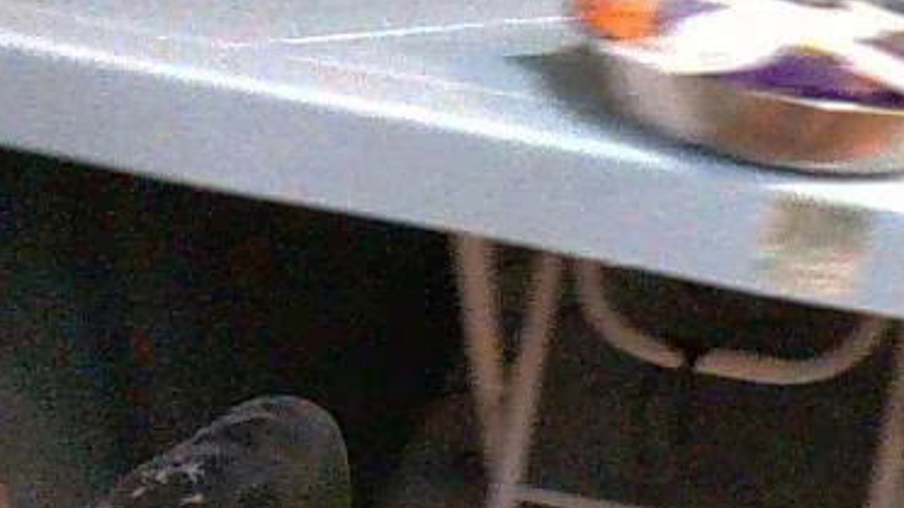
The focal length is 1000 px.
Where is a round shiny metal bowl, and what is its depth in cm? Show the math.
Pixel: (766, 127)
Edges: (771, 166), (785, 94)
Apparent size = sqrt((785 - 771)**2 + (166 - 94)**2) = 73 px
Physical size ~ 2.4 cm
Depth = focal length * physical size / apparent size = 1000 * 2.4 / 73 = 32.9 cm
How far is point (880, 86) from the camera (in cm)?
32.7
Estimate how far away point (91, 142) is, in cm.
35.9
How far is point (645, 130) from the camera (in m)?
0.347
